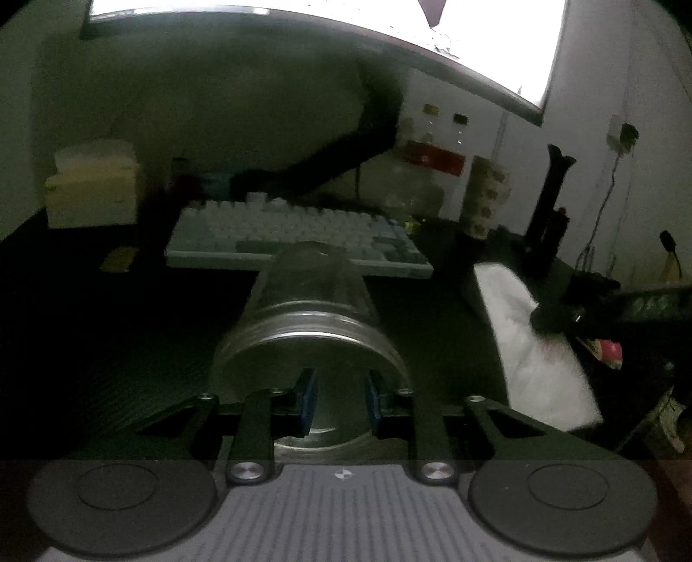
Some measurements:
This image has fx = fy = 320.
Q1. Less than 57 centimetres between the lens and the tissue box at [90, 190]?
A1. Yes

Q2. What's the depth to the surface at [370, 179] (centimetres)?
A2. Looks like 59.8 centimetres.

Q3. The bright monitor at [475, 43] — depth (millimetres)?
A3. Depth: 283 millimetres.

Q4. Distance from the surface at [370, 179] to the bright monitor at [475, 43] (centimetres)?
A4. I'd say 34.6 centimetres.

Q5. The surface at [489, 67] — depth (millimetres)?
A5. It's about 305 millimetres away.

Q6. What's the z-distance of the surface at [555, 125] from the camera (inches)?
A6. The surface at [555, 125] sits about 25.7 inches away.

